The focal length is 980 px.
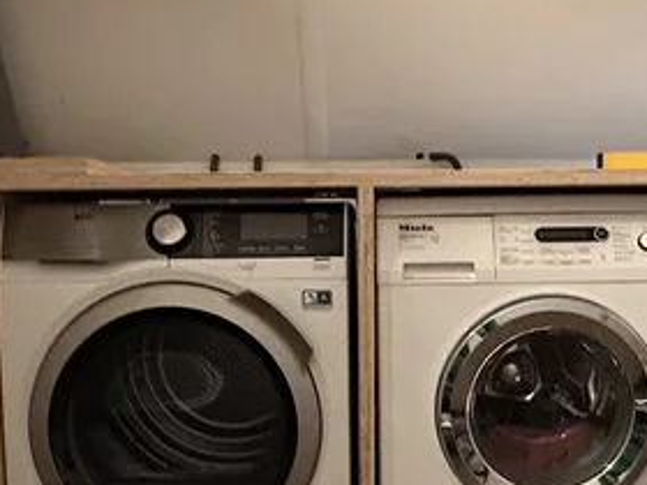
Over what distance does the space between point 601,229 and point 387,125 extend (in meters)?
0.85

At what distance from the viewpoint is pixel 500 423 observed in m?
1.80

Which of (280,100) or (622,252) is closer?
(622,252)

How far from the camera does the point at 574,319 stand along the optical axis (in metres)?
1.78

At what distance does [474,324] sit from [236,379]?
1.45ft

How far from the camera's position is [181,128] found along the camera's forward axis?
2.52 metres

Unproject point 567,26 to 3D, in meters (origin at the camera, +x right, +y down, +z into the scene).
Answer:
(0.56, -0.49, 2.37)

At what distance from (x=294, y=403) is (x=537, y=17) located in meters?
1.15

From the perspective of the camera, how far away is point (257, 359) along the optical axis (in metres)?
1.76

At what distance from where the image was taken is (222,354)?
5.77 feet

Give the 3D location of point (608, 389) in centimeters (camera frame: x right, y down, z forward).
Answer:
(52, 27, 181)

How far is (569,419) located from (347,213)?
56 cm

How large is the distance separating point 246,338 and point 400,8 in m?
0.96

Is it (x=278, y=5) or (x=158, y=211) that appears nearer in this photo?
(x=158, y=211)

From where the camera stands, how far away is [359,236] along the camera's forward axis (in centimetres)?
174

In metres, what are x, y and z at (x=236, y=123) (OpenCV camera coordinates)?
(-0.22, -0.30, 2.52)

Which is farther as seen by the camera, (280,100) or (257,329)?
(280,100)

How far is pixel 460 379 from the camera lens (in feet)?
5.76

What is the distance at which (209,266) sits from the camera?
173 centimetres

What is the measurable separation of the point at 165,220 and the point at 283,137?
2.83 ft

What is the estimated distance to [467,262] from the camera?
5.82ft
